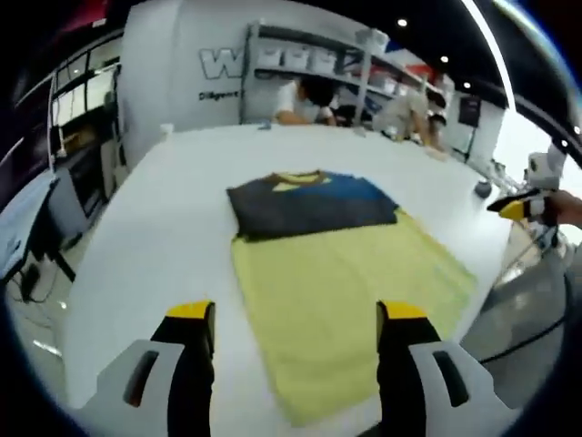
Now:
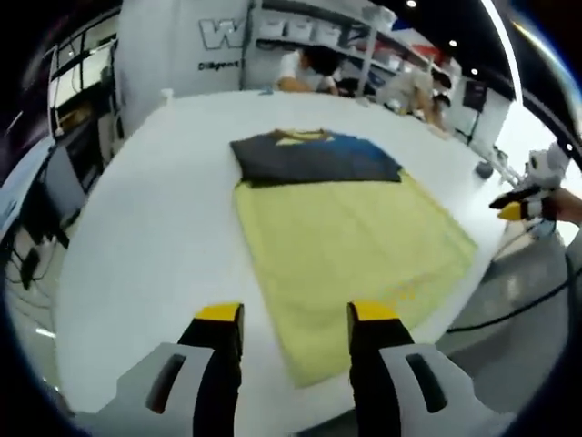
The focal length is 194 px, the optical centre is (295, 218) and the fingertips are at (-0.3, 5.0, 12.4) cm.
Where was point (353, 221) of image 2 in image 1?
[347, 273]
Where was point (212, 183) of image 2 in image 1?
[210, 235]
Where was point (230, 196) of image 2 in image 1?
[227, 249]
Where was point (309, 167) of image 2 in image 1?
[305, 216]
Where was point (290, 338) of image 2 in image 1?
[284, 384]
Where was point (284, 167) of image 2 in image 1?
[280, 219]
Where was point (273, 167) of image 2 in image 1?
[269, 220]
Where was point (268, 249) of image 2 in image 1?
[264, 307]
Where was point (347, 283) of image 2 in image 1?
[340, 337]
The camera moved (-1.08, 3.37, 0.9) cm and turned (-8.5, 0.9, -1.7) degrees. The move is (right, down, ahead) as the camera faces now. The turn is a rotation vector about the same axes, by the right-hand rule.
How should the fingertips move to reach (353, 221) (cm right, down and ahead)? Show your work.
Match in image 1: (347, 273)
Lens distortion: too large to triangulate
Estimated depth: about 24.3 cm
Right of the camera: about 7.5 cm
Down from the camera: about 0.4 cm
From the fingertips = (right, down, depth) - fingertips = (7.5, 0.4, 24.3) - (-0.3, 5.0, 12.4) = (7.8, -4.6, 11.9) cm
If I closed now, would that point be between the fingertips? no
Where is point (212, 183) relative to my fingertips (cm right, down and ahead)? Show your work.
Match in image 1: (210, 235)
Lens distortion: too large to triangulate
Estimated depth: about 26.3 cm
Right of the camera: about -12.1 cm
Down from the camera: about -5.2 cm
From the fingertips = (right, down, depth) - fingertips = (-12.1, -5.2, 26.3) - (-0.3, 5.0, 12.4) = (-11.8, -10.2, 13.9) cm
If I closed now, would that point be between the fingertips? no
